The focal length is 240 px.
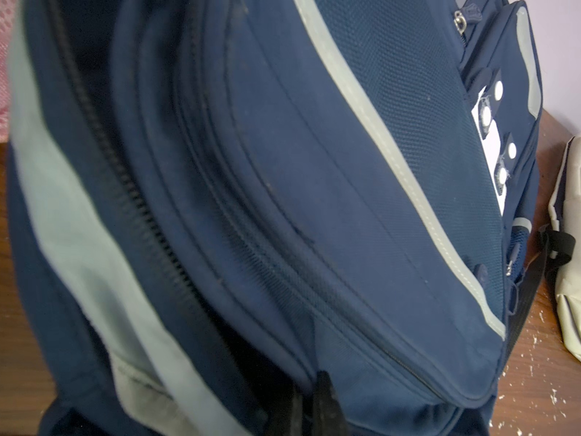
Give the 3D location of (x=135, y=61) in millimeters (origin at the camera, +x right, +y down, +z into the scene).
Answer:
(-37, -35, 61)

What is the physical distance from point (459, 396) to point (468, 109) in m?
0.154

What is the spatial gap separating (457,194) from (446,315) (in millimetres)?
64

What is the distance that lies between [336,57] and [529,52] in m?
0.300

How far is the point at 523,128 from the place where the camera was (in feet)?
0.775

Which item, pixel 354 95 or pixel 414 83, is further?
pixel 414 83

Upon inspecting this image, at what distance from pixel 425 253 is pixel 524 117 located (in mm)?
247

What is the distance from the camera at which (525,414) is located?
245 millimetres

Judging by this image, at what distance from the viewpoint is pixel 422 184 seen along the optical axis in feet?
0.366

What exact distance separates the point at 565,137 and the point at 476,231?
1.725 feet

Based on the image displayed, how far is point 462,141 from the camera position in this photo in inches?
5.53

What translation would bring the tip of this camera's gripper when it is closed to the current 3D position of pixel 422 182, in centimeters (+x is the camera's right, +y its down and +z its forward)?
(5.7, -6.8, 1.8)

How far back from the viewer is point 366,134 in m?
0.084

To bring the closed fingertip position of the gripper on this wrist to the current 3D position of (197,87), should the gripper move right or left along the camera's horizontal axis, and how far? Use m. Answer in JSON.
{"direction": "left", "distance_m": 0.026}

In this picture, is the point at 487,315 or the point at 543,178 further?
the point at 543,178

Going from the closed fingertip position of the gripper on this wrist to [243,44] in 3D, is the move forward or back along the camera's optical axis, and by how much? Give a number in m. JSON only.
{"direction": "back", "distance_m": 0.035}

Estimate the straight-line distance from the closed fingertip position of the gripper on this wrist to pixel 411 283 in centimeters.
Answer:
5.5

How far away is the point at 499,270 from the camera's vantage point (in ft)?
0.547

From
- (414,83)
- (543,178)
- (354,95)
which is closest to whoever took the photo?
(354,95)

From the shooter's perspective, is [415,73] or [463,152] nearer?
[415,73]

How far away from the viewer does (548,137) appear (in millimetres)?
412

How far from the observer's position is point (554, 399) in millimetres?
269

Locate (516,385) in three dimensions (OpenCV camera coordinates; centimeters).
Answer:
(24.9, 17.2, 25.1)

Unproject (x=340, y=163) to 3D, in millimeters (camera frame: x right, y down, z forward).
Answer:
(16, -16, 78)

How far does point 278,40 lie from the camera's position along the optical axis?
0.064 metres

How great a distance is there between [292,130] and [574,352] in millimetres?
469

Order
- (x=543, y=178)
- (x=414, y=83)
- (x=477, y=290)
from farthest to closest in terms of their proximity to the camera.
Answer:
(x=543, y=178)
(x=477, y=290)
(x=414, y=83)
